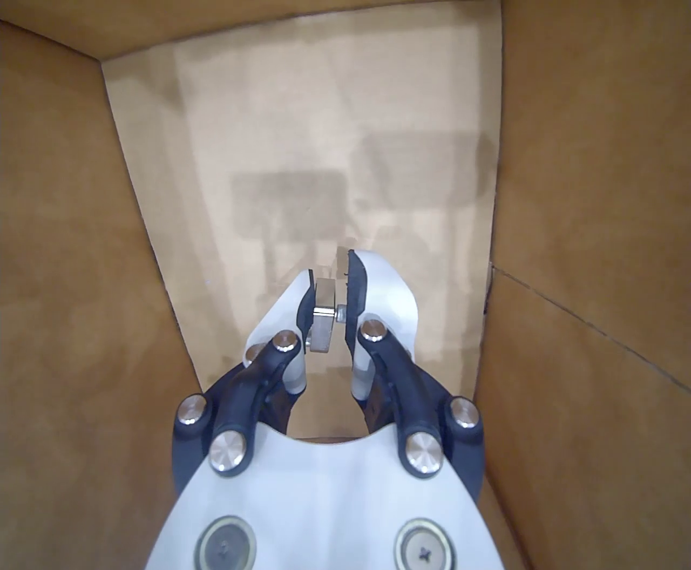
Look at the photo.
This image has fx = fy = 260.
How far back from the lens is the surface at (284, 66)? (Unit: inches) 5.0 in
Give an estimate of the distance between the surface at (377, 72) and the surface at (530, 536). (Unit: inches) 10.3 in
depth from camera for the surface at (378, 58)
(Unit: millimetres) 124 mm
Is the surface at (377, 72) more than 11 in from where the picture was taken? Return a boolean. false
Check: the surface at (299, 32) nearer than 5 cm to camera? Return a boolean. false
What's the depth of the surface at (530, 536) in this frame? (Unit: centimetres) 12.5 cm
